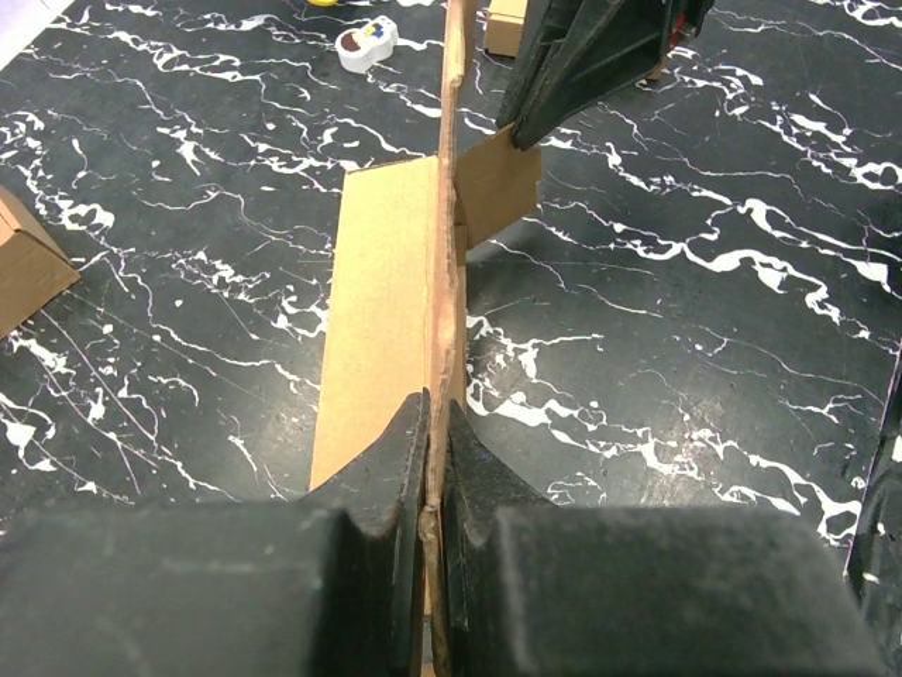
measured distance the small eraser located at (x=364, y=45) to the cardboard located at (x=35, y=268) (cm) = 28.1
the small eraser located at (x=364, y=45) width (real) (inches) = 1.2
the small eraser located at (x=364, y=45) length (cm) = 4.9
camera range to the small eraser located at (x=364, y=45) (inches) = 16.7
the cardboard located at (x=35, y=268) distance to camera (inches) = 13.9
